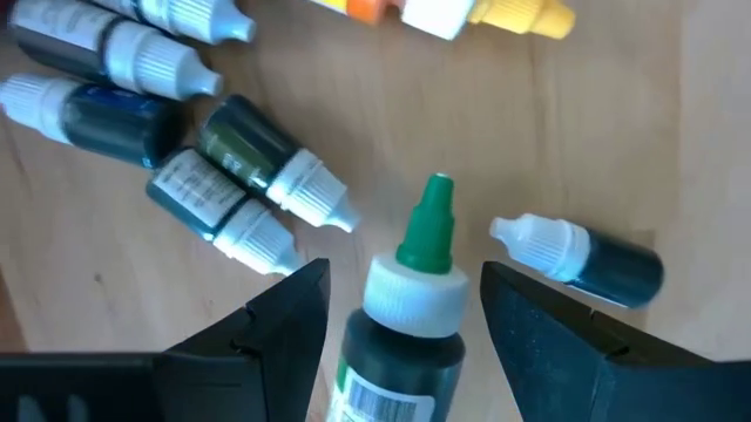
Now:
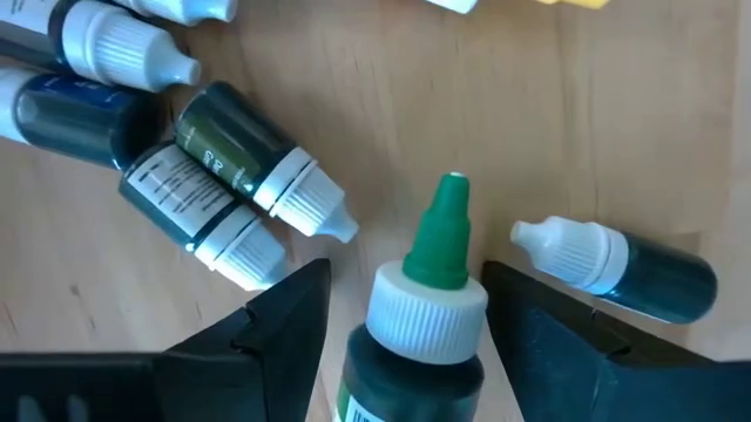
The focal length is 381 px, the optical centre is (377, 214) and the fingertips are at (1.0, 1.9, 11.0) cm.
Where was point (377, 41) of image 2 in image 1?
[375, 62]
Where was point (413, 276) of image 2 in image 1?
[405, 262]
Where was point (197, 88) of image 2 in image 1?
[218, 99]
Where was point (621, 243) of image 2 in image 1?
[584, 237]
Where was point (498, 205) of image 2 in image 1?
[479, 204]
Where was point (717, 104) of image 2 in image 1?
[666, 119]
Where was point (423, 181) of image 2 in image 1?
[414, 181]
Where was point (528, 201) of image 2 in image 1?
[505, 200]
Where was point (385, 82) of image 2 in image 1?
[382, 96]
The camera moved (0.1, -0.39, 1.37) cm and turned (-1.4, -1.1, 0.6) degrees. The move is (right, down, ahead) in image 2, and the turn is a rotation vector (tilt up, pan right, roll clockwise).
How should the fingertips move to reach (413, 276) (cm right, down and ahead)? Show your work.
In image 1: (405, 262)
Lens distortion: small
Corrected for the turn = (405, 262) rotated by (1.4, 1.1, -0.6) degrees = (413, 252)
Shift in y = 252 - 276 = -24 px
Pixels from centre = 252 - 214 = 38 px
Depth = (focal length × move down - pixels from centre × move ahead) / shift = (381 × (-0.39) - 38 × 1.37) / (-24) = (-148.59 - 52.06) / (-24) = -200.65 / (-24) = 8.4 cm
Right of the camera = (x - centre x) × depth / focal length = (413 - 377) × 8.4 / 381 = 0.8 cm
Down from the camera = (y - centre y) × depth / focal length = (276 - 214) × 8.4 / 381 = 1.4 cm
From the fingertips = (right, down, depth) - fingertips = (0.8, 1.4, 8.4) - (1.0, 1.9, 11.0) = (-0.2, -0.5, -2.6) cm
Between the fingers? maybe
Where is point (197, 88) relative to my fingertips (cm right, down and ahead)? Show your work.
In image 1: (218, 99)
Lens distortion: small
Corrected for the turn = (218, 99) rotated by (1.4, 1.1, -0.6) degrees = (224, 91)
Shift in x = 224 - 197 = 27 px
Pixels from centre = 224 - 377 = -153 px
Depth = (focal length × move right - pixels from centre × move ahead) / shift = (381 × 0.1 - (-153) × 1.37) / 27 = (38.1 - (-209.61)) / 27 = 247.71 / 27 = 9.2 cm
Right of the camera = (x - centre x) × depth / focal length = (197 - 377) × 9.2 / 381 = -4.3 cm
Down from the camera = (y - centre y) × depth / focal length = (88 - 214) × 9.2 / 381 = -3.0 cm
From the fingertips = (right, down, depth) - fingertips = (-4.3, -3.0, 9.2) - (1.0, 1.9, 11.0) = (-5.3, -4.9, -1.8) cm
Between the fingers? no
